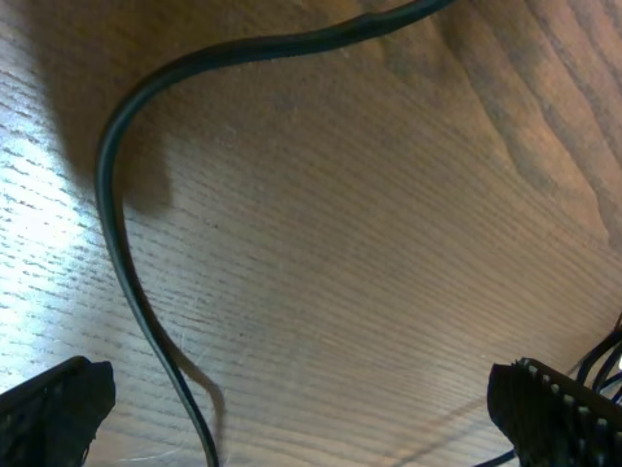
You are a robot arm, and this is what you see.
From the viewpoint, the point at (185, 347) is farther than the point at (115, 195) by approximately 35 millimeters.
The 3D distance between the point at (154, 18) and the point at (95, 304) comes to 93 millimeters.
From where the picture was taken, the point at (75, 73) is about 109 millimeters away.
